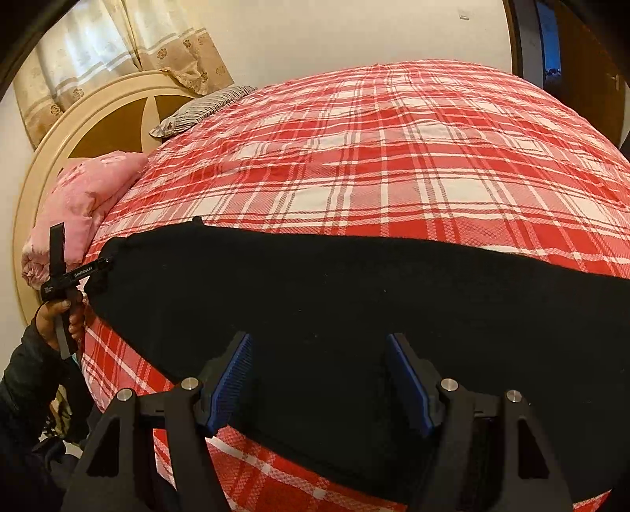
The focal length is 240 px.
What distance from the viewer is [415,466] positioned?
79mm

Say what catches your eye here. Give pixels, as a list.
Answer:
- round headboard (117, 130)

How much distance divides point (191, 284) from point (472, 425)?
217 mm

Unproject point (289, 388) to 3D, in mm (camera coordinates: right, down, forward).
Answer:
(-17, 64, 120)

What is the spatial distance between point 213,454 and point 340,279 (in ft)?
0.474

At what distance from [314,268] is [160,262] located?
187 mm

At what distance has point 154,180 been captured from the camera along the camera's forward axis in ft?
1.543

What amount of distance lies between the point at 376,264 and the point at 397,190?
0.097 m

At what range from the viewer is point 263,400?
11.7 cm

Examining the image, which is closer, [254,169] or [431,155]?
[431,155]

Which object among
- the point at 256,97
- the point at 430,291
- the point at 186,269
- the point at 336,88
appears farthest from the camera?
the point at 256,97

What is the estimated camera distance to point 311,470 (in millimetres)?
90

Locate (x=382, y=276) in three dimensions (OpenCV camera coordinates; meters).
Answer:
(0.040, 0.004, 0.152)

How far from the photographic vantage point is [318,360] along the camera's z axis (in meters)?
0.128

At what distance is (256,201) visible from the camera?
273mm

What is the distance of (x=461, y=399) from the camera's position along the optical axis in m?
0.062

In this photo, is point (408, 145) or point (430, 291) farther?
point (408, 145)

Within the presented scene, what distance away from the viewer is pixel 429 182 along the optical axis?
20.2cm
